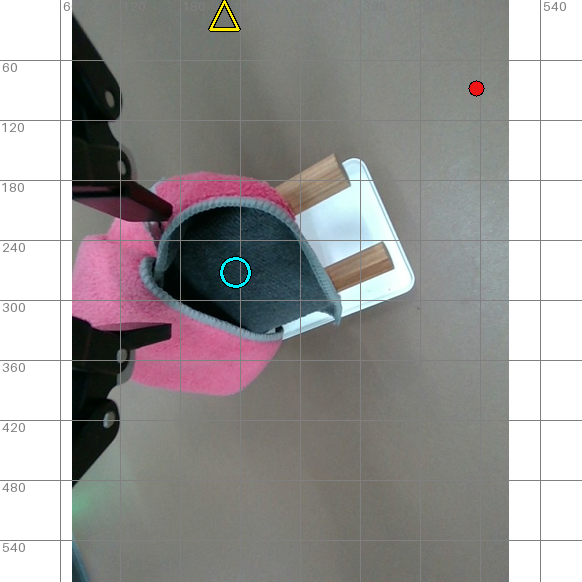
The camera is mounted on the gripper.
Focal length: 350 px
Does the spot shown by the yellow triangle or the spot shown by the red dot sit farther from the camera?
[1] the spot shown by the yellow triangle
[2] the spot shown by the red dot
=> [1] the spot shown by the yellow triangle
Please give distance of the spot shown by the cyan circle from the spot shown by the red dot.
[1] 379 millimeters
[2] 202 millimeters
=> [2] 202 millimeters
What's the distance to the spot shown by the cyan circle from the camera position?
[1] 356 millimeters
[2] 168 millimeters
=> [2] 168 millimeters
